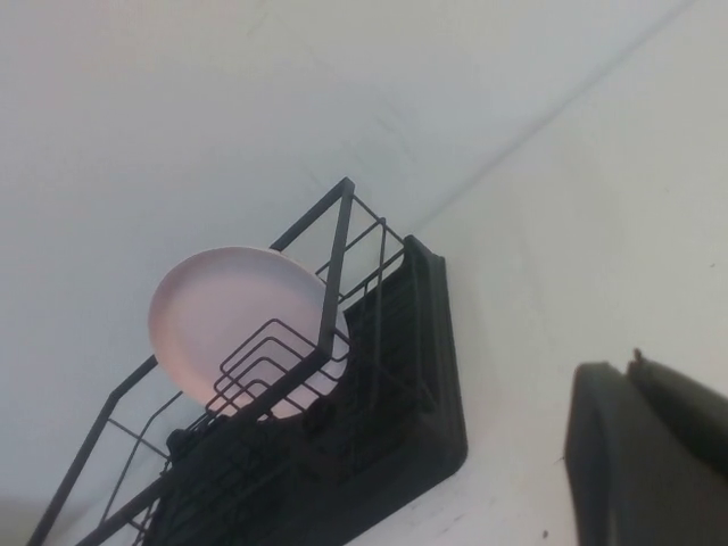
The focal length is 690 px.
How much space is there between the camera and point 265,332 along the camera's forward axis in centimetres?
62.6

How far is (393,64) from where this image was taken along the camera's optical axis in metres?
0.693

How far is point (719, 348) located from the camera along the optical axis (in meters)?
0.358

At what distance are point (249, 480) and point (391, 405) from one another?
0.189 meters

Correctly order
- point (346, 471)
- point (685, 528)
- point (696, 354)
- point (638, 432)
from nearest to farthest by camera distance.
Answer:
1. point (685, 528)
2. point (638, 432)
3. point (696, 354)
4. point (346, 471)

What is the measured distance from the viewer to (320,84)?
27.55 inches

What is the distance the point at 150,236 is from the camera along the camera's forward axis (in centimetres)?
77.1

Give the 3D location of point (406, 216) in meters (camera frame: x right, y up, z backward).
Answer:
(0.059, 0.073, -0.778)

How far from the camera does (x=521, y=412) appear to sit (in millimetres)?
445

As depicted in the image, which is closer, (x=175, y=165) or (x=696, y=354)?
(x=696, y=354)

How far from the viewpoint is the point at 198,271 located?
60.7cm

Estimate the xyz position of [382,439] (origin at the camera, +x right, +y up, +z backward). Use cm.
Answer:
(1.9, -10.8, -46.5)

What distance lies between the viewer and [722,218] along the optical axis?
42.4 centimetres

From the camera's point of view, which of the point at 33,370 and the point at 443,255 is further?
the point at 33,370

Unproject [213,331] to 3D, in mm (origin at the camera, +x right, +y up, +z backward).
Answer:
(-131, -47, -638)

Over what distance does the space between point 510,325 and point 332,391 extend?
16.2cm

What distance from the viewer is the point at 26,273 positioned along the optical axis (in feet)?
2.588

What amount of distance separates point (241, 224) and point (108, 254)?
155 millimetres

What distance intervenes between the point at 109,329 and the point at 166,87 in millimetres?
305

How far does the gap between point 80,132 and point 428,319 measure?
41.9 centimetres

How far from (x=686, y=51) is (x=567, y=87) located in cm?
13.1

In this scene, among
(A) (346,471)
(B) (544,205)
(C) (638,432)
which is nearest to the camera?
(C) (638,432)

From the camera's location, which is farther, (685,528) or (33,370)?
(33,370)
